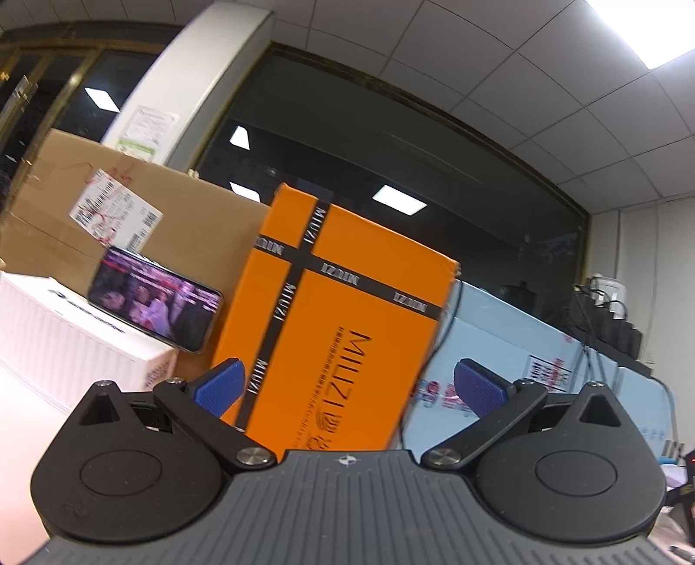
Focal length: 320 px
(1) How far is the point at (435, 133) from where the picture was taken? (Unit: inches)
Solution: About 96.4 inches from the camera.
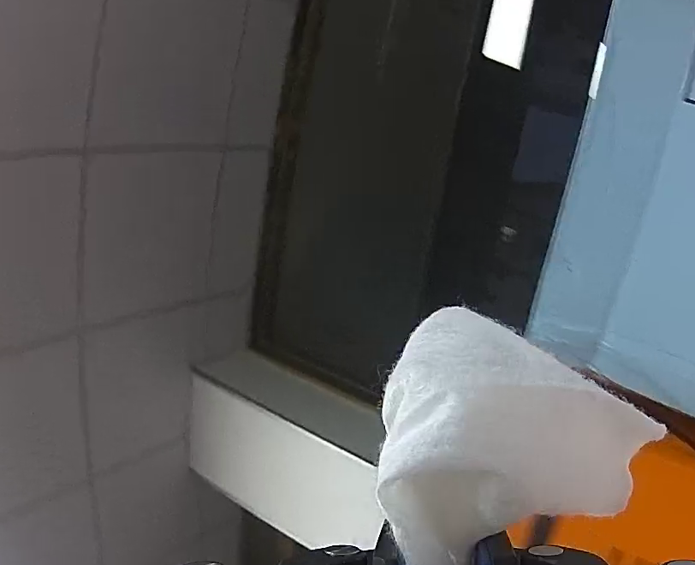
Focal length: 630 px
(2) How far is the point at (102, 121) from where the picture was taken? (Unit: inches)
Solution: About 76.9 inches from the camera.
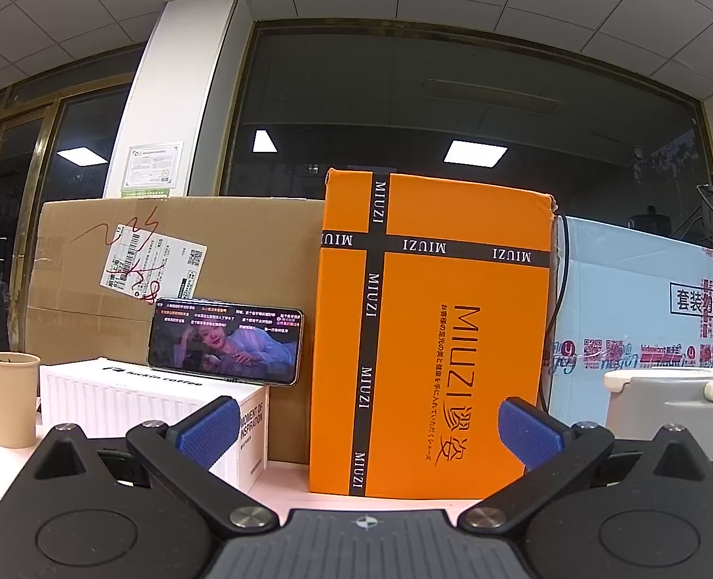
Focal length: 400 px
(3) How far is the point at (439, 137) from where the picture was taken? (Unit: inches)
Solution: About 116.1 inches from the camera.
